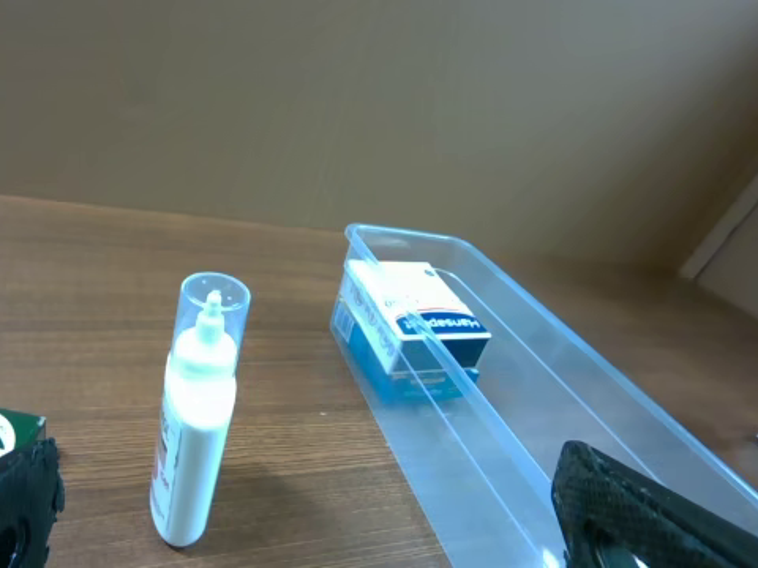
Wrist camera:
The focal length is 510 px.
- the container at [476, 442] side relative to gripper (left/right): right
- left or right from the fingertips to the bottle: left
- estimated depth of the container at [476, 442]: 27.2 centimeters
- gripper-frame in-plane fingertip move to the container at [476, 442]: 8.8 centimeters right, then 12.2 centimeters down
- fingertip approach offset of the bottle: 10.3 centimeters
